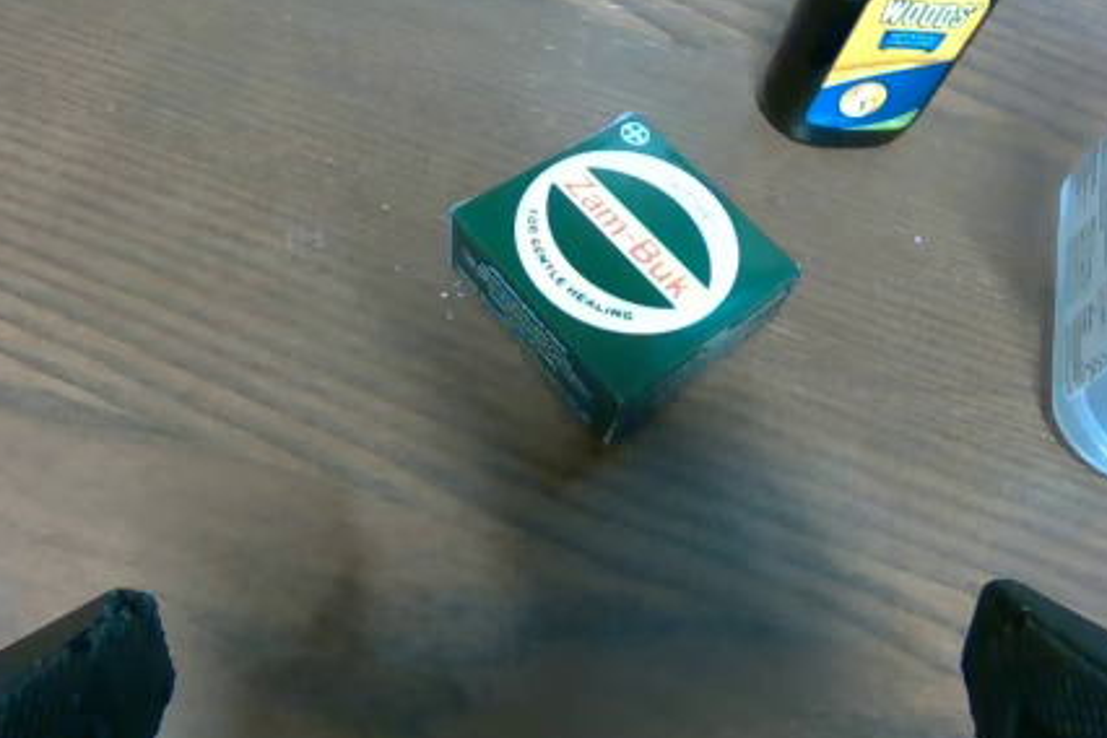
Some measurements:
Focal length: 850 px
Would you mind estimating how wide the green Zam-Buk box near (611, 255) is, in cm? approx. 6.4 centimeters
